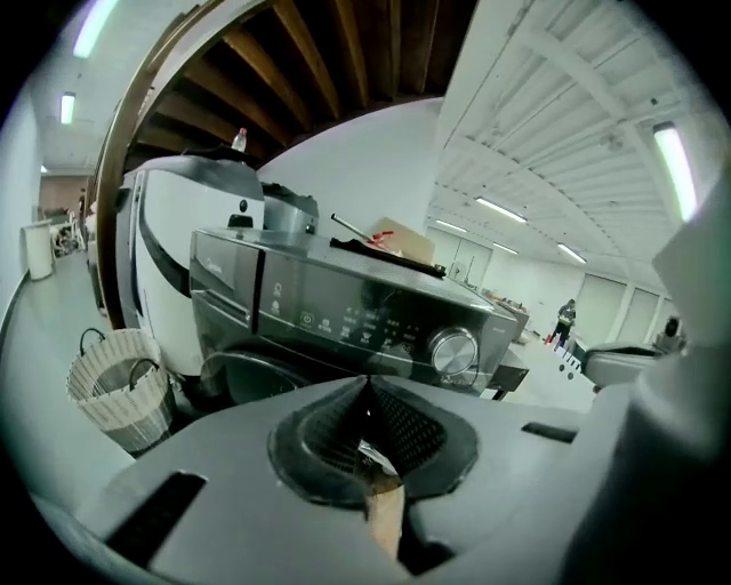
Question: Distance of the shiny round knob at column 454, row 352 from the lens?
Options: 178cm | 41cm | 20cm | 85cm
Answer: 20cm

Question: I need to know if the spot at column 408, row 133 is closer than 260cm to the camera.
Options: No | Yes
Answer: Yes

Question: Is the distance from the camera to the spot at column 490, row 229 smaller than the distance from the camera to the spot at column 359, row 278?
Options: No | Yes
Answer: No

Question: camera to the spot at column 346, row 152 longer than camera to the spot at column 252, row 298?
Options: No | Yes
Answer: Yes

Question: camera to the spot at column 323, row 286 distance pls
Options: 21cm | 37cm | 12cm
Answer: 21cm

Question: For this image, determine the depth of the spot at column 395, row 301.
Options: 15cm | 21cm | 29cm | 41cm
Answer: 21cm

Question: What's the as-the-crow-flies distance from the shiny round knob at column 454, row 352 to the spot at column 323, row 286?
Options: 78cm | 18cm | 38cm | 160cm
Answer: 18cm

